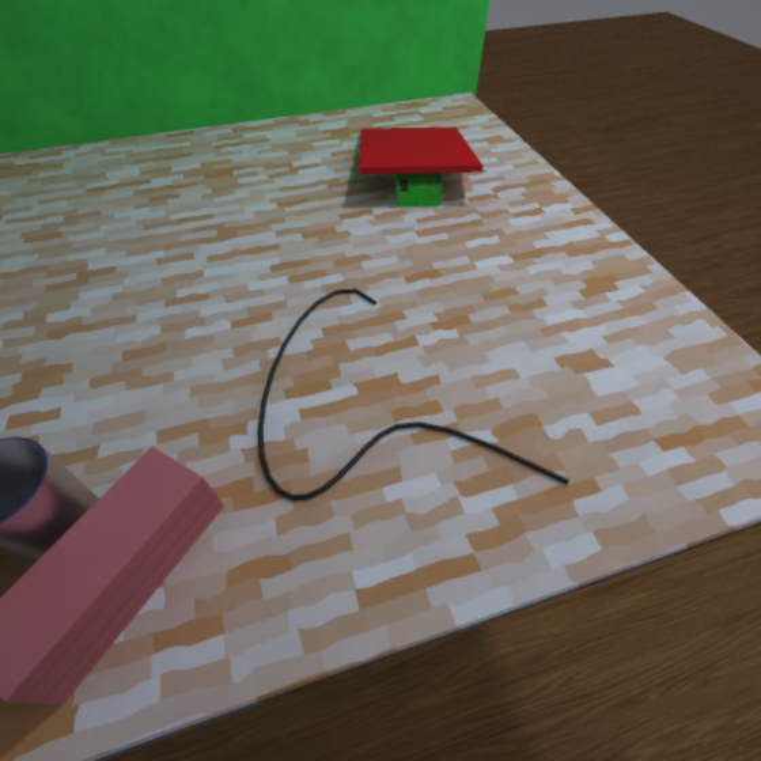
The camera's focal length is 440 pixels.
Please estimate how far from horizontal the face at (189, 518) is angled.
90°
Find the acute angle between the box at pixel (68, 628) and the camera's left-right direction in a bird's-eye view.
60°
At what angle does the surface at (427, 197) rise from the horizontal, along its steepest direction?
90°
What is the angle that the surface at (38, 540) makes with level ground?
87°
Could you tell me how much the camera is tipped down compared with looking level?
52°
